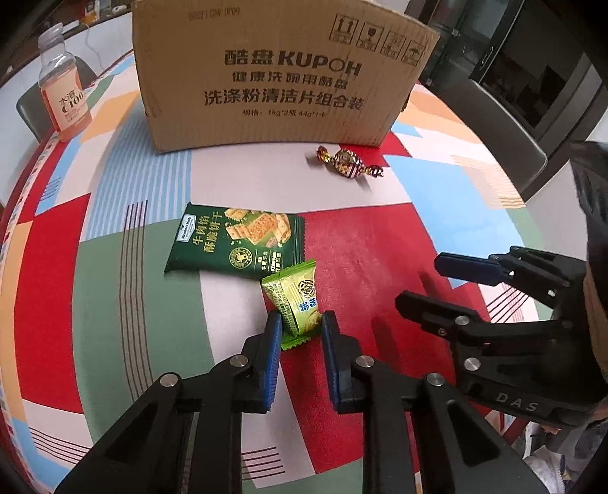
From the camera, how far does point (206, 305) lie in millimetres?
131

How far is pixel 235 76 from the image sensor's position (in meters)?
0.127

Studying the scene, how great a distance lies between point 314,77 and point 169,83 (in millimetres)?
110

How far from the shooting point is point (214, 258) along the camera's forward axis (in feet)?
0.438

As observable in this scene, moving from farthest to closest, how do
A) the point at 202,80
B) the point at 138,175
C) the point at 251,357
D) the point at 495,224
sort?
the point at 495,224 > the point at 138,175 > the point at 202,80 > the point at 251,357

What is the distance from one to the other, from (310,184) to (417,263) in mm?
110

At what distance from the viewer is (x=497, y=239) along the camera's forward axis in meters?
0.218

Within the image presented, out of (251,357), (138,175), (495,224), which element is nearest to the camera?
(251,357)

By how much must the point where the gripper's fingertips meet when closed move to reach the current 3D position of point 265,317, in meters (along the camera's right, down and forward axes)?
(-0.021, 0.000, 0.005)

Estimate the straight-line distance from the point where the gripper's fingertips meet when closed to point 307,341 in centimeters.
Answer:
1.6

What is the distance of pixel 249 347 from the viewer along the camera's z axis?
0.296 ft

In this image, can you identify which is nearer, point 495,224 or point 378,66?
point 378,66

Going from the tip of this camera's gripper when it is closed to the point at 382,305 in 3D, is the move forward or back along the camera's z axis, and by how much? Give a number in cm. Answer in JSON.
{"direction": "forward", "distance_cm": 2.2}

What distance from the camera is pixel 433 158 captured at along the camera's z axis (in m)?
0.256

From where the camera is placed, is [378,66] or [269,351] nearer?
[269,351]

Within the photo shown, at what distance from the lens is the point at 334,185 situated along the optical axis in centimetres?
19.2

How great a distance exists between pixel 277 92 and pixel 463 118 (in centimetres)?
62.3

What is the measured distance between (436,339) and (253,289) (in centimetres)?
13.8

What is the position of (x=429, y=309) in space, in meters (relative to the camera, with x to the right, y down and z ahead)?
(0.071, 0.028, 0.113)

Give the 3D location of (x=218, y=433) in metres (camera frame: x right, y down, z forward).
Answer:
(-0.021, 0.045, 0.045)

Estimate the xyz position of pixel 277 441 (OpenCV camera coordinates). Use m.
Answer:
(-0.014, 0.105, 0.104)

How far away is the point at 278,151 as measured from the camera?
199mm

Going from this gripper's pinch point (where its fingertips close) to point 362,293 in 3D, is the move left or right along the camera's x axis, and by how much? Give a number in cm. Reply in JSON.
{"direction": "right", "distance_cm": 4.1}

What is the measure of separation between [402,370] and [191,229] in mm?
167

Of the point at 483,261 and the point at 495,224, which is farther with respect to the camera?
the point at 495,224

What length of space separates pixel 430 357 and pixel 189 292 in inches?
6.77

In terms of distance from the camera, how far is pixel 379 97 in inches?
6.48
